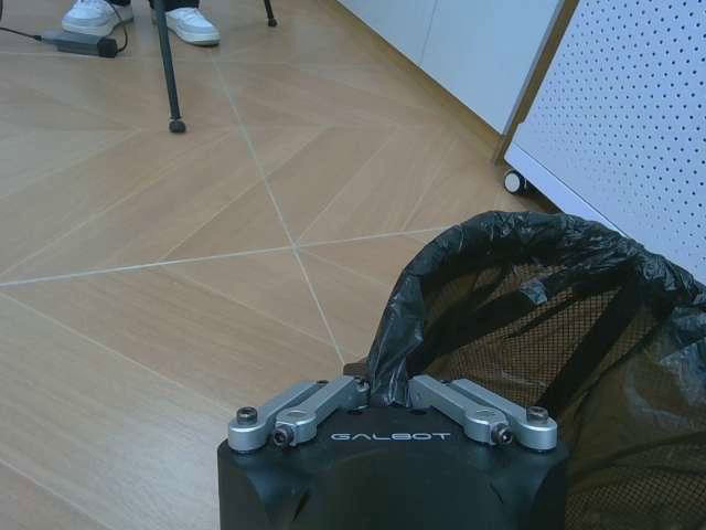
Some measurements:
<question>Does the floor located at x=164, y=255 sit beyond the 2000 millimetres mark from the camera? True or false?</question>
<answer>false</answer>
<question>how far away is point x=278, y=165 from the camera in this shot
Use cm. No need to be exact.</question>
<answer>86 centimetres</answer>
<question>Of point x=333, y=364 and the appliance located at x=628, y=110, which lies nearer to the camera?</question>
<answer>point x=333, y=364</answer>
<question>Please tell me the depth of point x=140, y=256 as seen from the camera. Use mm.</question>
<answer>617 millimetres</answer>
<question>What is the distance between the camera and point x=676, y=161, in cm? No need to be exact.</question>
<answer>62 centimetres</answer>
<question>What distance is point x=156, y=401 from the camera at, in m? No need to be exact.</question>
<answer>0.47 metres</answer>
